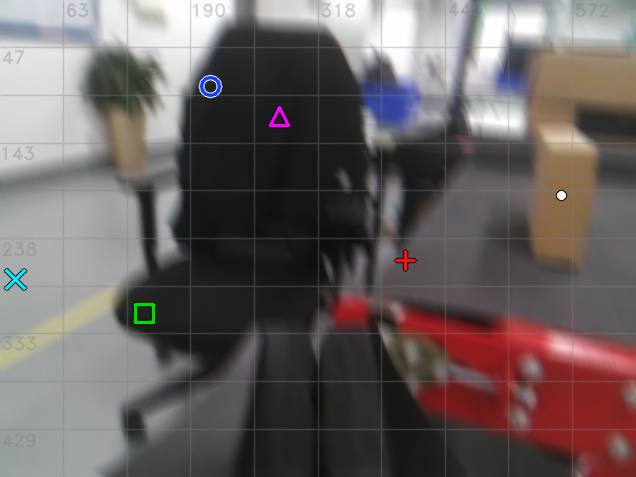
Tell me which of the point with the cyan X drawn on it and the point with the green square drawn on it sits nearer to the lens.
point with the green square drawn on it

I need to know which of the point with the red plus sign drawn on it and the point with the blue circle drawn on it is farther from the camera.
point with the blue circle drawn on it

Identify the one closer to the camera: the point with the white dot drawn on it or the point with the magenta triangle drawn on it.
point with the white dot drawn on it

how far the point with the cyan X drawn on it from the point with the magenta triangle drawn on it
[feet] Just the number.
5.0

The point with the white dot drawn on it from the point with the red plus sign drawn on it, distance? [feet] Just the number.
0.7

